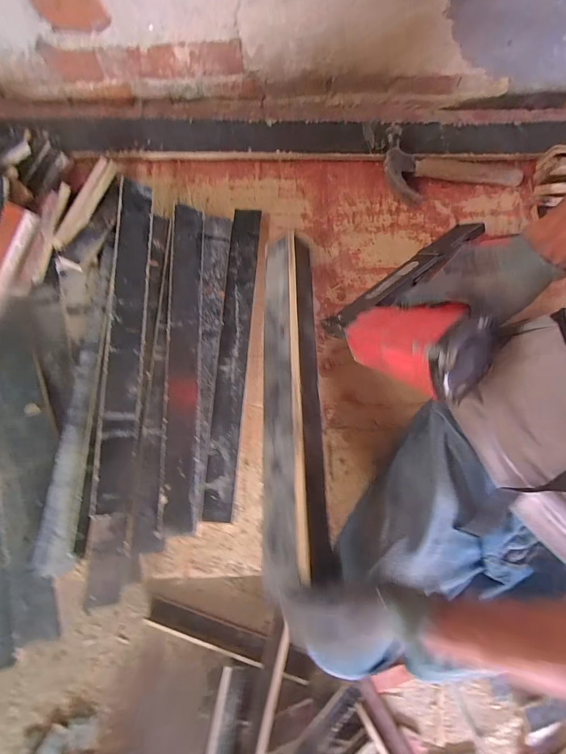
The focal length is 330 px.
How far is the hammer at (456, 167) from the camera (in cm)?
58.4
